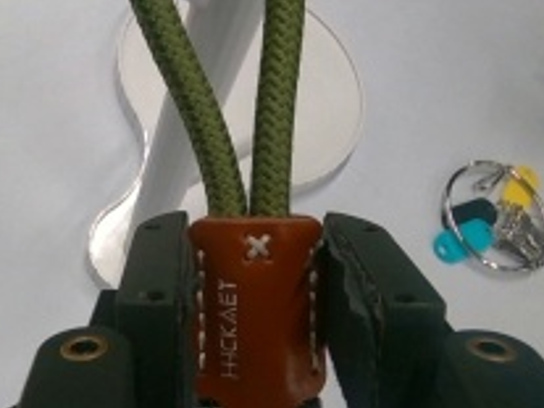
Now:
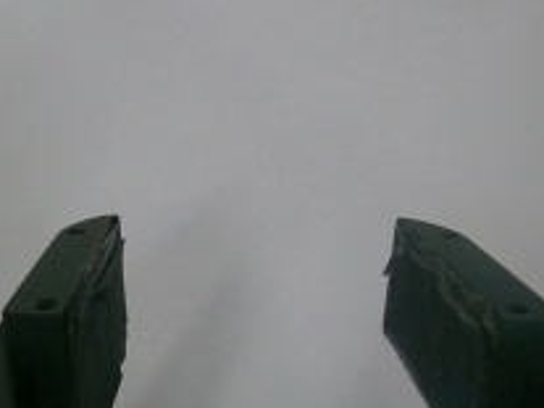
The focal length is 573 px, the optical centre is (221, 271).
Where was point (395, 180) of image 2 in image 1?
out of view
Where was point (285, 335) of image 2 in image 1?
out of view
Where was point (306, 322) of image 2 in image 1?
out of view
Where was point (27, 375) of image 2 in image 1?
on the gripper
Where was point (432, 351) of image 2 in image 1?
on the gripper
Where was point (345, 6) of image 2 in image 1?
hidden
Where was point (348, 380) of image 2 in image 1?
out of view
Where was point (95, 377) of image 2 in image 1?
on the gripper
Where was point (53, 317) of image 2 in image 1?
on the gripper
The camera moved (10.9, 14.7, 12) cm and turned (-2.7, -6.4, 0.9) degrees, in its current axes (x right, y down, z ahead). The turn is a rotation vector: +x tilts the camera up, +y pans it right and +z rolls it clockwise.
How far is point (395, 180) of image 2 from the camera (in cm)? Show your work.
Same point in image 1: out of view, so can't triangulate
Depth: about 19.0 cm
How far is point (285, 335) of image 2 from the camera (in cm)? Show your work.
Same point in image 1: out of view, so can't triangulate
Depth: about 16.8 cm
